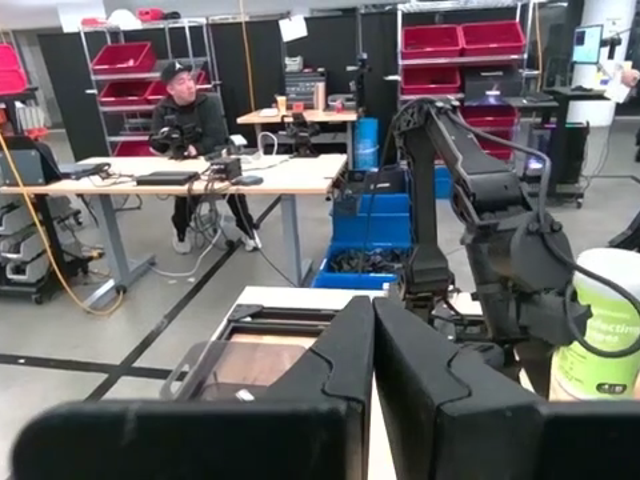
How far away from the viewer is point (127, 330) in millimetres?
2464

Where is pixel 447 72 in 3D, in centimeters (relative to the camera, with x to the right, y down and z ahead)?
(128.9, -169.1, 432.4)

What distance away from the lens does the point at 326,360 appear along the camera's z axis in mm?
71

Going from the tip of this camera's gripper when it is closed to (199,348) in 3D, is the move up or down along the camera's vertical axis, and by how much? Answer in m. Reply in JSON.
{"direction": "down", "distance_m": 0.161}

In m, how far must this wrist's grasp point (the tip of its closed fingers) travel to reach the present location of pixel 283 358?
0.694

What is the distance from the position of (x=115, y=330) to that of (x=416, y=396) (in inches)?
107.05

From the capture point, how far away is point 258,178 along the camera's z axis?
2251mm

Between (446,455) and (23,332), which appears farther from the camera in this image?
(23,332)

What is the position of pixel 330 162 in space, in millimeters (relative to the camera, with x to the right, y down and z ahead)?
(60, -452, 2515)

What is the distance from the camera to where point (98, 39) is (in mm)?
4931

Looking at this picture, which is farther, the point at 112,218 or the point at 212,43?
the point at 212,43

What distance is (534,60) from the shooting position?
13.874 ft

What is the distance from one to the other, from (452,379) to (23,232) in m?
3.199

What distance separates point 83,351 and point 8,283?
90.0 centimetres

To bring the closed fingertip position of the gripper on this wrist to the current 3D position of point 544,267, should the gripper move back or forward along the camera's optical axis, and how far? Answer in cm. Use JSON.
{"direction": "forward", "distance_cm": 30.8}

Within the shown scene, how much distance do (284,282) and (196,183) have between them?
0.942 m

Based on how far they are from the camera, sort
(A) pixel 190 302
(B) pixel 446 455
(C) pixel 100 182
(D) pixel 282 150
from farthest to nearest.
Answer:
(D) pixel 282 150, (A) pixel 190 302, (C) pixel 100 182, (B) pixel 446 455

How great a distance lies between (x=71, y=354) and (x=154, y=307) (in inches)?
20.20

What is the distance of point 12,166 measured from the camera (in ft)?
7.517

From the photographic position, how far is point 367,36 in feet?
14.831

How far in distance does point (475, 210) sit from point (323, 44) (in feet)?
15.650

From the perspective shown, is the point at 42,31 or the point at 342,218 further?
the point at 42,31

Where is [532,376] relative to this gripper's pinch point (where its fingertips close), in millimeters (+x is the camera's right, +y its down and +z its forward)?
(246, 147, 406)

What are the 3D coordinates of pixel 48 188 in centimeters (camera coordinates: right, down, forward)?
(-143.2, -27.0, 231.4)

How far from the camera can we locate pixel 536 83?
411.8 centimetres

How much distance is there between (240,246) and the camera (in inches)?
136.17

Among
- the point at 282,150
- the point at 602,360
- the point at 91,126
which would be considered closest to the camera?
the point at 602,360
